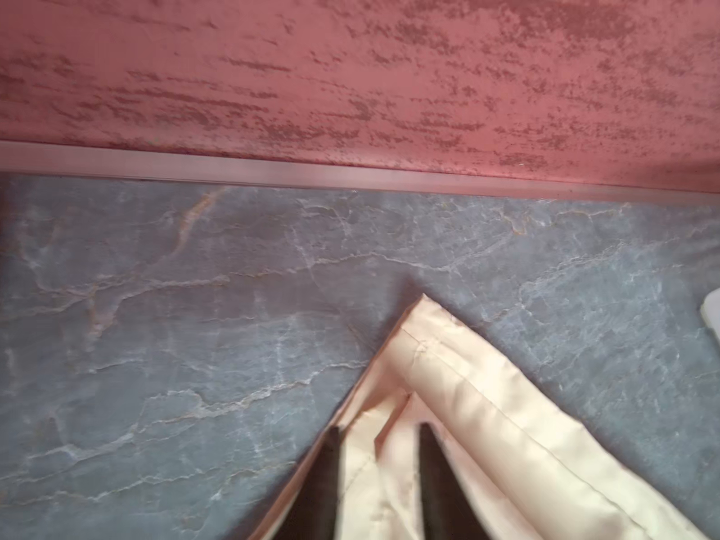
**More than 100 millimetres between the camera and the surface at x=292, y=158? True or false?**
True

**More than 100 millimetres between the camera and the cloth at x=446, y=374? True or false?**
True

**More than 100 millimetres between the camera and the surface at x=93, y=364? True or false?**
True

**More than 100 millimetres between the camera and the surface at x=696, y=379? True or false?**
True

